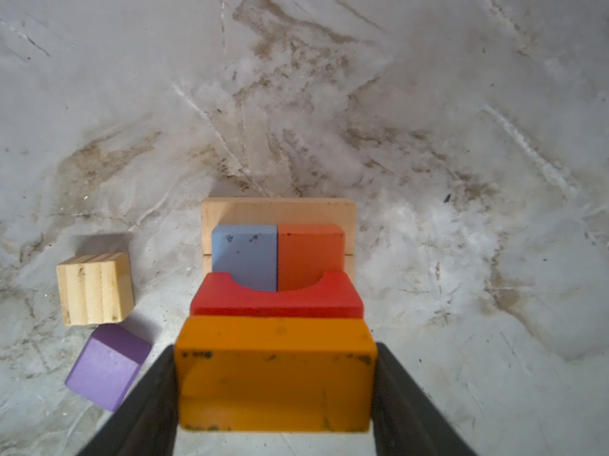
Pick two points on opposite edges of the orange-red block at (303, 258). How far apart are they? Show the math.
Actual size: about 2.9 cm
Edge pixels: (278, 258), (344, 258)
Size in the image = 344 - 278 = 66 px
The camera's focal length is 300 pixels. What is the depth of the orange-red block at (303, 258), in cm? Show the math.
Distance from the camera = focal length * actual size / size in the image = 300 * 2.9 / 66 = 13.2 cm
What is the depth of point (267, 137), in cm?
15.4
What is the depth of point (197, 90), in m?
0.151
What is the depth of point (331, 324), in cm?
9.3
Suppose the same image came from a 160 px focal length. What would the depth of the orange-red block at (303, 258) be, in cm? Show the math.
Distance from the camera = focal length * actual size / size in the image = 160 * 2.9 / 66 = 7.0 cm
